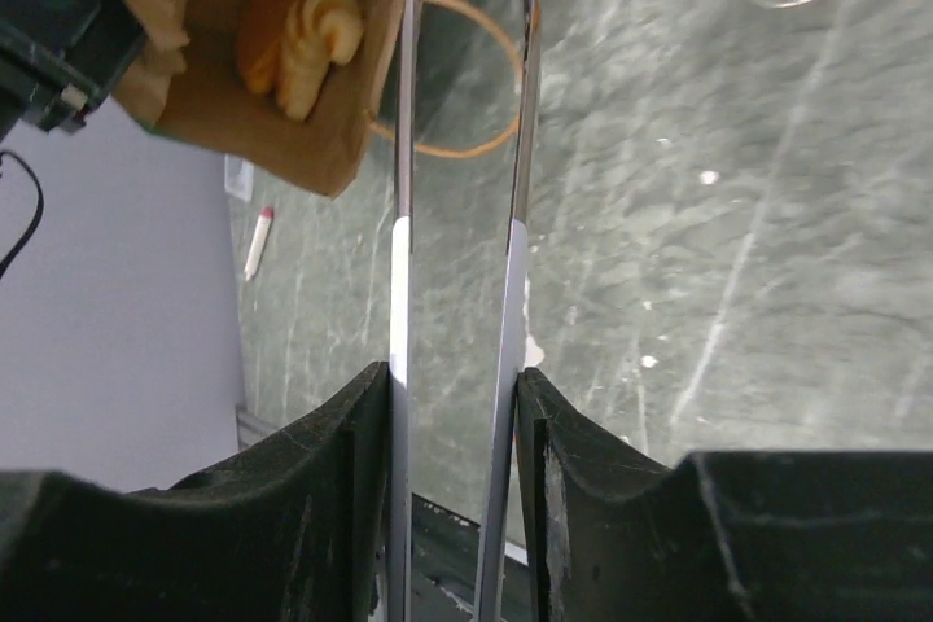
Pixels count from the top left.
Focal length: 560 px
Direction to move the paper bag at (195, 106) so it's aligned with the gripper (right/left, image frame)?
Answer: Right
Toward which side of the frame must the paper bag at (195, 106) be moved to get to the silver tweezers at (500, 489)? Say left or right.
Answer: Right
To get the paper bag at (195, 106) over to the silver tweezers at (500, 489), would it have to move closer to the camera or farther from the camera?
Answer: Closer
